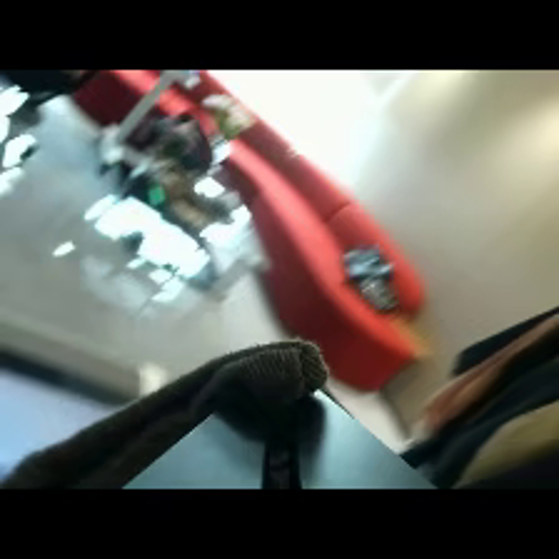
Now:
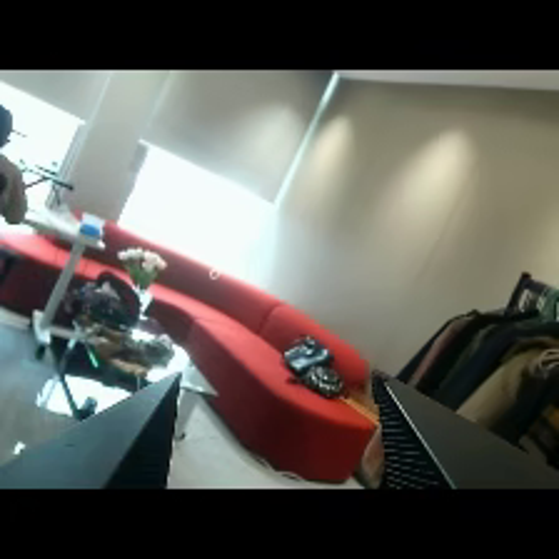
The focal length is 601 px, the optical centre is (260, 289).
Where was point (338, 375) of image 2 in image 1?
[393, 294]
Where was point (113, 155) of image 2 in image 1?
out of view
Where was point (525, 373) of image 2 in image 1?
out of view
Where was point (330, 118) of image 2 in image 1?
out of view
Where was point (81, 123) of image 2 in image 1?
out of view
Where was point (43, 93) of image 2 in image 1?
out of view
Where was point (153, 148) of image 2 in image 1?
out of view
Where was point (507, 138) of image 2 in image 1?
out of view
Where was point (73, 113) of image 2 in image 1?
out of view
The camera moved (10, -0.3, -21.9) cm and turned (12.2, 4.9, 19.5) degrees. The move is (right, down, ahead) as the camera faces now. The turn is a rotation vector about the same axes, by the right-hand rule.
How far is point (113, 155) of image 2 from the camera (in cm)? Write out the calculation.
In image 1: out of view, so can't triangulate
Depth ≈ 415.3 cm
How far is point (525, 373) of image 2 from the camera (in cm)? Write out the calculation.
In image 1: out of view, so can't triangulate
Depth ≈ 122.7 cm
